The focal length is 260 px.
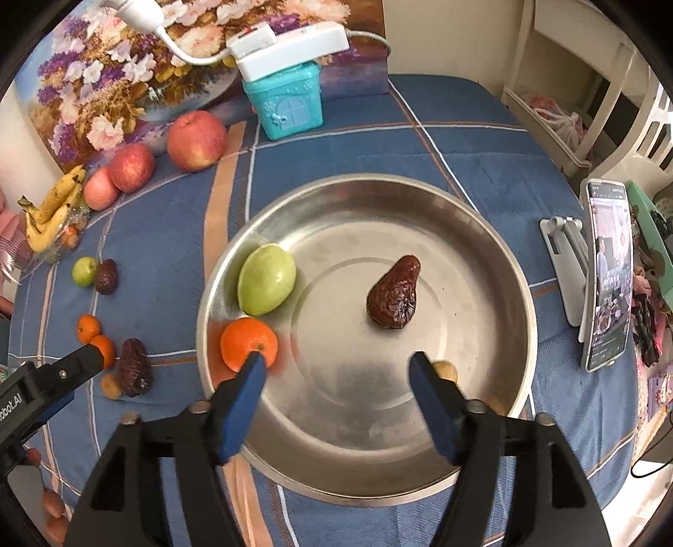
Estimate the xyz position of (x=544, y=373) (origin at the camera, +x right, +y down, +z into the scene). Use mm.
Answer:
(165, 67, 145)

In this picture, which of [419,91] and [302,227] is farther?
[419,91]

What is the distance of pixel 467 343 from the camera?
6.43 inches

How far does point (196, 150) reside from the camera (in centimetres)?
22.3

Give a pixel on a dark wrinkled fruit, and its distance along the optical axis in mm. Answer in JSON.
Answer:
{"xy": [393, 294], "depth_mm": 154}

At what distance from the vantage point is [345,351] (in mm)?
173

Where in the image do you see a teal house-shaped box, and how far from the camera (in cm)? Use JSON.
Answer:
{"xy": [286, 105], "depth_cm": 21.8}

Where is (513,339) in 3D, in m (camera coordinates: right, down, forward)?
(0.120, 0.034, 0.141)

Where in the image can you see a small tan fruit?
[446, 370]

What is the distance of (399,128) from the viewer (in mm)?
246

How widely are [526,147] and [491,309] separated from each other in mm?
248

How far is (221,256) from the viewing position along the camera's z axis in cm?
17.5

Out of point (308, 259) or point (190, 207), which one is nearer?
point (308, 259)

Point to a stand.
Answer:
(566, 273)

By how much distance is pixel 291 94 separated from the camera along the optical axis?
208mm

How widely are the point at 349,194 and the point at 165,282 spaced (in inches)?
7.25

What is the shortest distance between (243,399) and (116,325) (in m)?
0.232

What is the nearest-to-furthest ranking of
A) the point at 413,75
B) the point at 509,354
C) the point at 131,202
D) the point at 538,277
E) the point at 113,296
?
1. the point at 509,354
2. the point at 538,277
3. the point at 113,296
4. the point at 131,202
5. the point at 413,75

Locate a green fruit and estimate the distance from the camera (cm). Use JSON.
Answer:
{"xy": [266, 279], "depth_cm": 16.4}

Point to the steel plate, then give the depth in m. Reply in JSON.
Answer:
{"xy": [420, 185], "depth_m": 0.177}

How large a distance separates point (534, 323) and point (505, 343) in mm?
25

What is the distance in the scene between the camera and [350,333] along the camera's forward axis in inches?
6.99

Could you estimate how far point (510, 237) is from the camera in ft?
0.615
